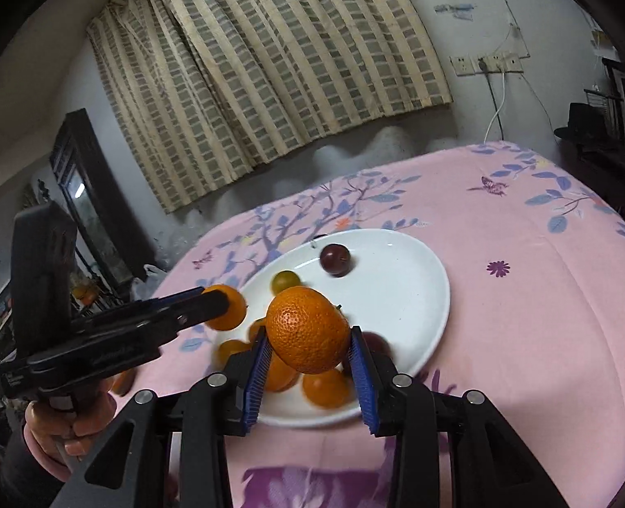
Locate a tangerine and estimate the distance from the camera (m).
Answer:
(308, 330), 0.103 m

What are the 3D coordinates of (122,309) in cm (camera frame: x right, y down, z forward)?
(-14.9, 4.1, 15.2)

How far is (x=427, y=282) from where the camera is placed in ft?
0.713

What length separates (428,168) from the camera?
0.459 m

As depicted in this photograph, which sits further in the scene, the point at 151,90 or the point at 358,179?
the point at 151,90

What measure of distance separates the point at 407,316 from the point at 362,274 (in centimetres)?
9.0

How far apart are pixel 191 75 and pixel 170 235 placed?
0.977m

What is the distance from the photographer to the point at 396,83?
63.1cm

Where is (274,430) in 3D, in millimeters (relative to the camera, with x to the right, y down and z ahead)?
(-32, 147, 172)

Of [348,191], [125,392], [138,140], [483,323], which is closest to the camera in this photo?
[483,323]

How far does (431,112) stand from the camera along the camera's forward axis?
2.527 ft

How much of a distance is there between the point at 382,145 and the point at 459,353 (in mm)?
901

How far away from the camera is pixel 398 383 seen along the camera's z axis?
0.072m

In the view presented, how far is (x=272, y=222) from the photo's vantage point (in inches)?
21.58

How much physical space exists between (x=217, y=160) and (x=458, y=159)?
2.761ft

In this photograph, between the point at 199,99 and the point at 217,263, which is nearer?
the point at 217,263

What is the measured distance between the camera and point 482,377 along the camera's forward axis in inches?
5.38

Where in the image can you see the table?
(534,318)

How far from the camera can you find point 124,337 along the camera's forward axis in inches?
3.49
